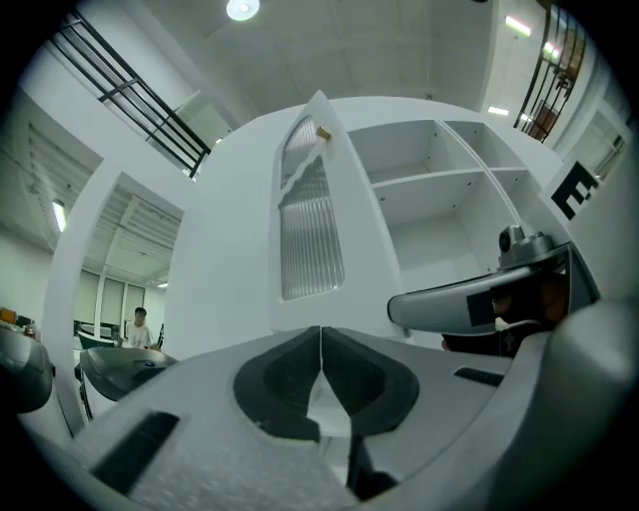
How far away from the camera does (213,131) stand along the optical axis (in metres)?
2.441

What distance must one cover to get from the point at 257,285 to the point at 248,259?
0.153m

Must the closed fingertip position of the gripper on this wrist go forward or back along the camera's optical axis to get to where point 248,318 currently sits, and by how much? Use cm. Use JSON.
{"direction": "forward", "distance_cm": 51.2}

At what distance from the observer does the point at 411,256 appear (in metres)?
0.506

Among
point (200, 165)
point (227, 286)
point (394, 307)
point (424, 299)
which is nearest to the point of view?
point (424, 299)

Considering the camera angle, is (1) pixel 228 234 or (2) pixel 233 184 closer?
(1) pixel 228 234

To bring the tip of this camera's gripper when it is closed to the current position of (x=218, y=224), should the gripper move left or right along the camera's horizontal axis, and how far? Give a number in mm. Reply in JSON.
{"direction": "left", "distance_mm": 708}

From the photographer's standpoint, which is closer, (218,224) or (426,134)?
(426,134)

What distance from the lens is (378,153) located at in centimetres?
57.7

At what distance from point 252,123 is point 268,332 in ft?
8.195

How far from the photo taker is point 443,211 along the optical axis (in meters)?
0.490

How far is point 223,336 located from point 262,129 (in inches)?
77.36

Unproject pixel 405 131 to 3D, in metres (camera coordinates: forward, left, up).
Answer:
(0.470, -0.355, 0.505)

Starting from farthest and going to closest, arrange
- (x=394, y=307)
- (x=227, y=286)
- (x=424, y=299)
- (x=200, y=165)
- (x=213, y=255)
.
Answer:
(x=200, y=165) > (x=213, y=255) > (x=227, y=286) > (x=394, y=307) > (x=424, y=299)

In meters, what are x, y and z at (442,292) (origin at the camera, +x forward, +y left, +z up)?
(0.076, -0.075, -0.024)

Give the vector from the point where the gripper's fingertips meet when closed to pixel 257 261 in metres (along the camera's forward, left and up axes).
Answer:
(0.591, 0.311, 0.013)

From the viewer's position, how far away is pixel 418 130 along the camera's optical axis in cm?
45.7

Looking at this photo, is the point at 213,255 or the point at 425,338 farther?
the point at 213,255

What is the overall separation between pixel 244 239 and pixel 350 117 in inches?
46.90

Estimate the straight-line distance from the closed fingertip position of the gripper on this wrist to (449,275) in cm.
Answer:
56.6

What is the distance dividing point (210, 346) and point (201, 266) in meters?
0.503

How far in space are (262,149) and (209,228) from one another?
0.800 meters

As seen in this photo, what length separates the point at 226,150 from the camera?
1470mm

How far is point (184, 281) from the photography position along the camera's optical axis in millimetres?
874

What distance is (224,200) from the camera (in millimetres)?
1002

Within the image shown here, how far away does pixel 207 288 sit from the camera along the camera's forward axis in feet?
2.509

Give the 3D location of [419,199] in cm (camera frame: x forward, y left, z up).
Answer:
(42.2, -32.5, 17.7)
